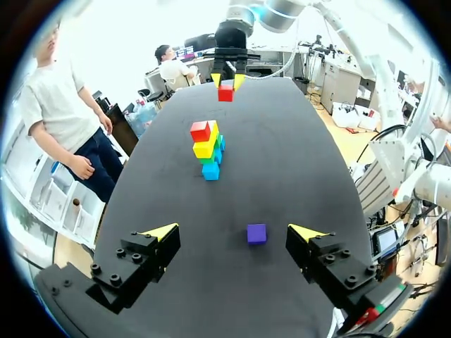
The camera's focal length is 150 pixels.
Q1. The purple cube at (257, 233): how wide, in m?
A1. 0.030 m

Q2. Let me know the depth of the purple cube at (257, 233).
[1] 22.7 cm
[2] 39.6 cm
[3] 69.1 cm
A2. 1

